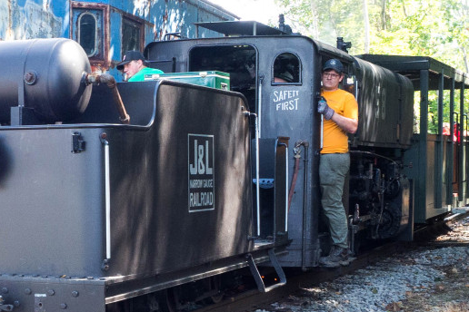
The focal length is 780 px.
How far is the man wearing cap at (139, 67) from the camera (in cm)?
590.2
